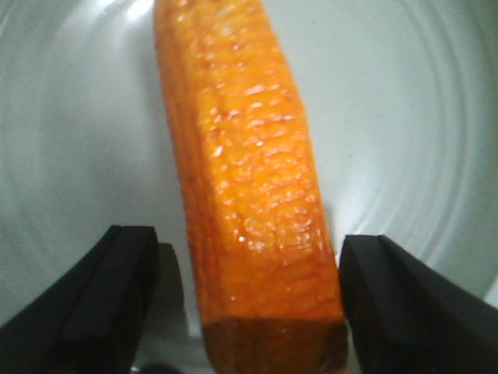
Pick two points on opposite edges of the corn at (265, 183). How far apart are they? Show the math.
True size ~ 3.7 cm
Opposite edges: (183, 197), (316, 175)
Apparent size = sqrt((316 - 183)**2 + (197 - 175)**2) = 135 px
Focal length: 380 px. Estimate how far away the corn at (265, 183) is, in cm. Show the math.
Depth = focal length * true size / apparent size = 380 * 3.7 / 135 = 10.4 cm
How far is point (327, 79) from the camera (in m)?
0.143
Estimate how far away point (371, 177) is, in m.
0.145
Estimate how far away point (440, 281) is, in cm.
8.3
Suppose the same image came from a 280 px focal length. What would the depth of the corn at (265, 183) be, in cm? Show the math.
Depth = focal length * true size / apparent size = 280 * 3.7 / 135 = 7.7 cm
